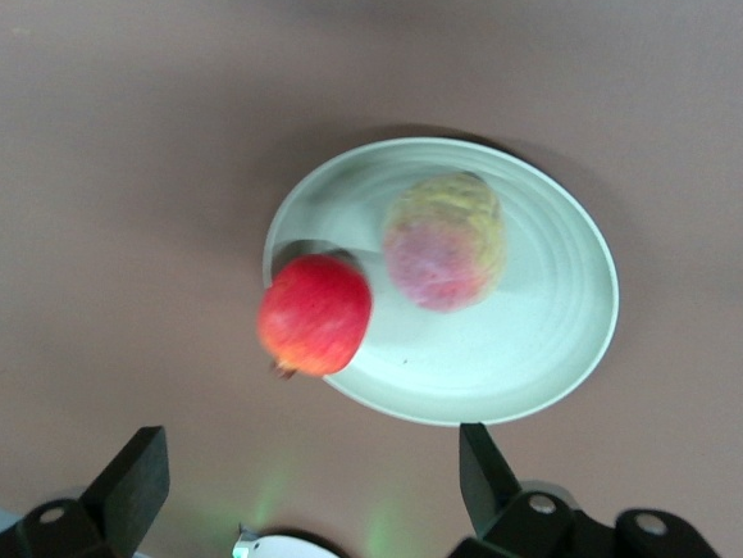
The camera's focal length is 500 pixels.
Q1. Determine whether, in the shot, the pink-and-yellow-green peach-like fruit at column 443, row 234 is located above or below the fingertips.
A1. above

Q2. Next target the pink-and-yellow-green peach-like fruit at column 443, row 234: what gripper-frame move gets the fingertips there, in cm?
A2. right: 6.2 / up: 5.8 / forward: 9.9

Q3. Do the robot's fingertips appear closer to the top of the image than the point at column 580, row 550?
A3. yes

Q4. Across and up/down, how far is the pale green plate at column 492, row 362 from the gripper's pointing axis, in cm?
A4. right: 11.8 / down: 4.2

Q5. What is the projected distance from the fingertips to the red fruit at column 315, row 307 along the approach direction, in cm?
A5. 14.0

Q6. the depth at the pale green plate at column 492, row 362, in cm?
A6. 35.6

